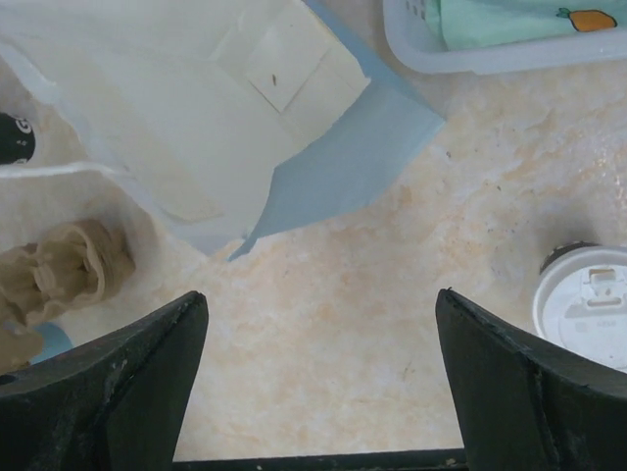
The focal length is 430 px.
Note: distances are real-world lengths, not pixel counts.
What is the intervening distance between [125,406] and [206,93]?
0.32m

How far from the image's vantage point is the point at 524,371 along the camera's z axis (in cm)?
8.1

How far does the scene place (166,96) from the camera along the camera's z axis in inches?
12.35

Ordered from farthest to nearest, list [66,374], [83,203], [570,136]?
1. [83,203]
2. [570,136]
3. [66,374]

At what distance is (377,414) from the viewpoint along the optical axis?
0.48 metres

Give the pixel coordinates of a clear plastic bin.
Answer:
(505, 59)

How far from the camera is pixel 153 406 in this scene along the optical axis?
0.10m

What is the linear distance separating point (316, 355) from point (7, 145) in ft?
1.61

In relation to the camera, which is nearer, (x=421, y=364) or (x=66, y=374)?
(x=66, y=374)

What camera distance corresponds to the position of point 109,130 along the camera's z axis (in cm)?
23.9

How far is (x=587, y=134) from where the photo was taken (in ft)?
1.16

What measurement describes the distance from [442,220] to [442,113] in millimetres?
102

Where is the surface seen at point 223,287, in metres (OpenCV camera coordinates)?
(-0.111, 0.066, 0.536)

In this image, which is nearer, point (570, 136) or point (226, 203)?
point (226, 203)

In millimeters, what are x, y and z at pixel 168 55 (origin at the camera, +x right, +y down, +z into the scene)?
(-125, -155, 371)

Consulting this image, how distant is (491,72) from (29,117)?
63.2 centimetres

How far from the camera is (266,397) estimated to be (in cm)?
53.8

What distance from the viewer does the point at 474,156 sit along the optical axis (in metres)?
0.39
